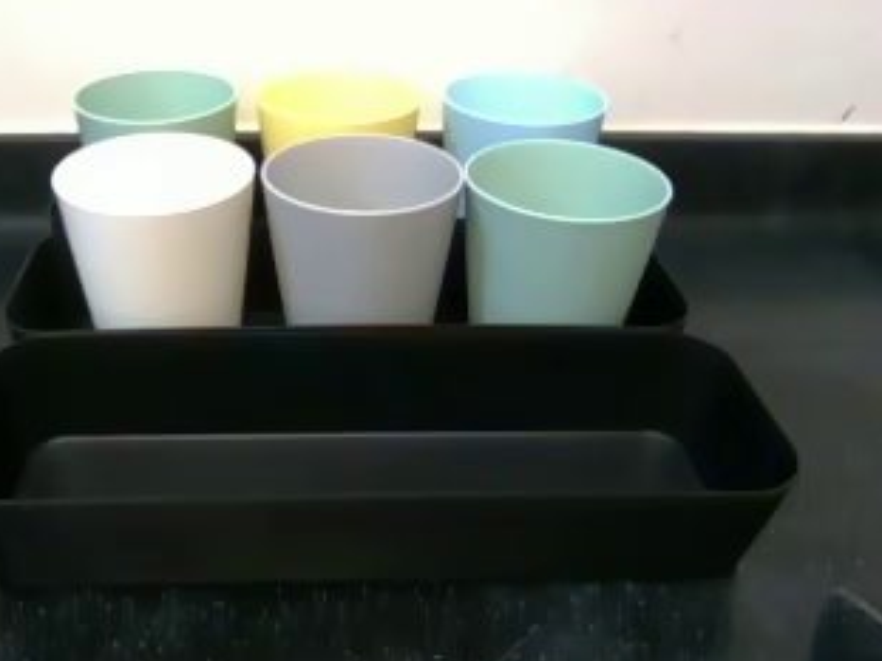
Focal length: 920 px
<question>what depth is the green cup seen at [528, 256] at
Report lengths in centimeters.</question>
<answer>32.8 centimeters</answer>
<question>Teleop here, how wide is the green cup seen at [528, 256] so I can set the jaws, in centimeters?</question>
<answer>6.6 centimeters</answer>
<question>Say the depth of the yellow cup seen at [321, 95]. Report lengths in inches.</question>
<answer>17.5 inches</answer>
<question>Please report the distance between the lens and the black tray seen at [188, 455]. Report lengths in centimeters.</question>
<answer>34.1 centimeters</answer>
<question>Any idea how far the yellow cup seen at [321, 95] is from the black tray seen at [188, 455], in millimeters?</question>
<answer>197 millimeters</answer>
